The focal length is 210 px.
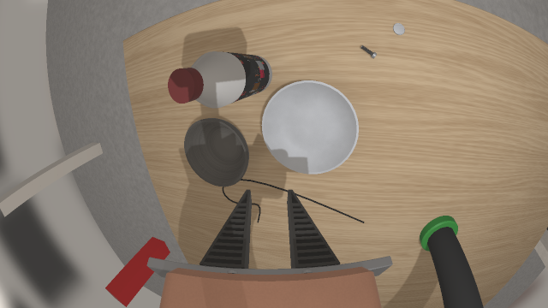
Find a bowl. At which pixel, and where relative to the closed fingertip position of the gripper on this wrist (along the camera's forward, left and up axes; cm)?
(310,127), offset (16.9, -5.9, 7.0)

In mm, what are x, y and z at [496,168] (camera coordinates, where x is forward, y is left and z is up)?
(230, -431, -27)

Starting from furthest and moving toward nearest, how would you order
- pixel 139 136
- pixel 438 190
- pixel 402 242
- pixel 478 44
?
pixel 139 136, pixel 402 242, pixel 438 190, pixel 478 44

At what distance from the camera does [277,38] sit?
0.885 feet

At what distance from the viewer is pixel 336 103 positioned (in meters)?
0.28

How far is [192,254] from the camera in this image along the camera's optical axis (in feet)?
1.88

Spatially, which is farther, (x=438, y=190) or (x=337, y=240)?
(x=337, y=240)

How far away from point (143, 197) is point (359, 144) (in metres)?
2.34

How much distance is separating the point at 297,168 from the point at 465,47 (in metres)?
0.34

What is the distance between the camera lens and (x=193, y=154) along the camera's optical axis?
1.161 feet

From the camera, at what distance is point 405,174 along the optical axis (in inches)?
11.70

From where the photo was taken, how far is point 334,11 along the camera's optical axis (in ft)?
0.76

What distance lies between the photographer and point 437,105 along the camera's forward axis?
239mm

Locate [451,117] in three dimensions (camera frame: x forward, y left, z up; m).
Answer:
(0.237, -0.281, 0.058)

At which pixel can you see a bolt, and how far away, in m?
(369, 51), 0.238 m

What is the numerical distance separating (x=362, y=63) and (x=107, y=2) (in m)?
2.34

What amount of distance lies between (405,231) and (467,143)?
210 mm

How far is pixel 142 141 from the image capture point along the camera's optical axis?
0.43 metres

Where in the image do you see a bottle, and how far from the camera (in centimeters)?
(220, 79), 17.5 centimeters

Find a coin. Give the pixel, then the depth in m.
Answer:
[398,29], 0.215 m

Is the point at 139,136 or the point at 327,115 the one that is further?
the point at 139,136
